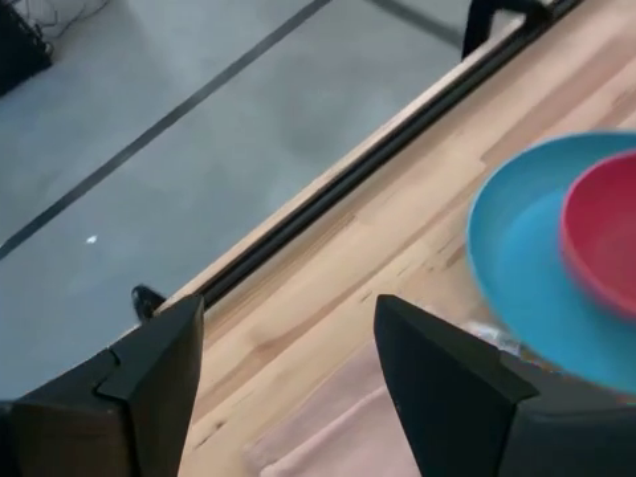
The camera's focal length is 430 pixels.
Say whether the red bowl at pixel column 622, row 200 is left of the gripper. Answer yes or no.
no

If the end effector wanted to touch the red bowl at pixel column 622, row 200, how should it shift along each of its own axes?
right: 12.3in; down: 1.5in; forward: 10.8in

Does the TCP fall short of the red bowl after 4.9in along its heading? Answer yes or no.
yes

